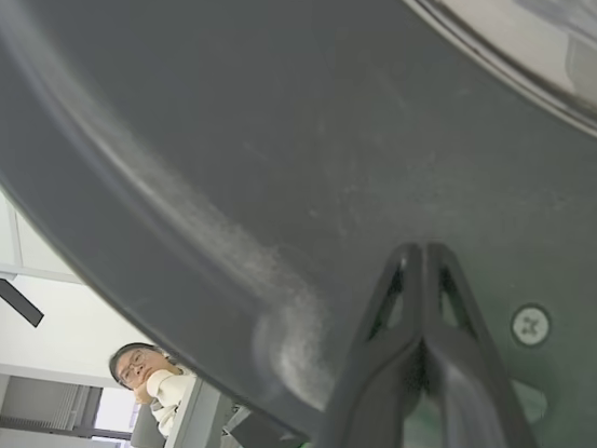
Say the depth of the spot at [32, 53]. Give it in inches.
Its depth is about 4.8 inches.
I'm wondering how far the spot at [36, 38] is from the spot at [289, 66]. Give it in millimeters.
About 52 millimeters.
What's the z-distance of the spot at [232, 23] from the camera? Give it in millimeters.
The spot at [232, 23] sits about 124 millimeters away.
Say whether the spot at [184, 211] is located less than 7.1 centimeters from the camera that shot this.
No
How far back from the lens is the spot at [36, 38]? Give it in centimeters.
Depth: 12.1 centimeters.
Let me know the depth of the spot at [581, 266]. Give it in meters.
Its depth is about 0.117 meters.
